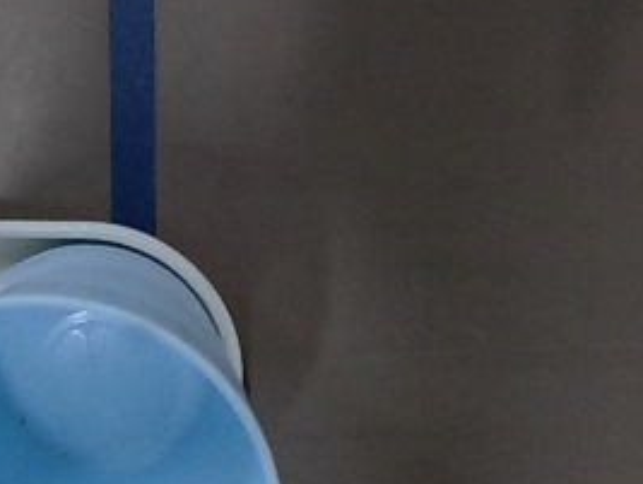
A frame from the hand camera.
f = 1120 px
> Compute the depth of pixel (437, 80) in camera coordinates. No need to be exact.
25 cm
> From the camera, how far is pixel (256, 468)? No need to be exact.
19 cm
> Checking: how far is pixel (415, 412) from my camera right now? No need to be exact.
27 cm
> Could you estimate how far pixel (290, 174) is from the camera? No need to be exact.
25 cm
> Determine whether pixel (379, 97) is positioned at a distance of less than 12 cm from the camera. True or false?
False
